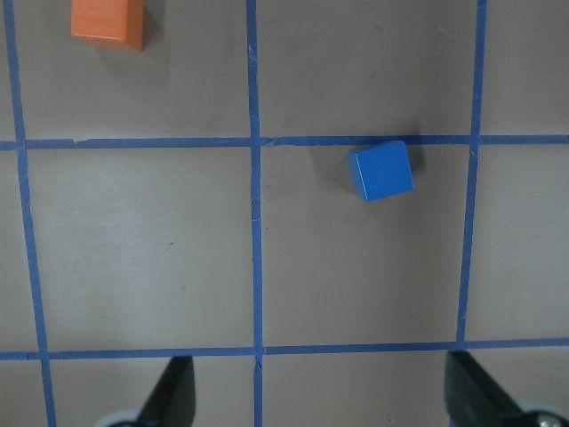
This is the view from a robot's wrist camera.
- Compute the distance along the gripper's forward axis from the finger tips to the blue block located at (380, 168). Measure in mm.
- ~251 mm.
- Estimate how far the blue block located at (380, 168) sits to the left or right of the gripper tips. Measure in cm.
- Right: 7.8 cm.
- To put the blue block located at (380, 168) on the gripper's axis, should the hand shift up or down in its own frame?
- Up.
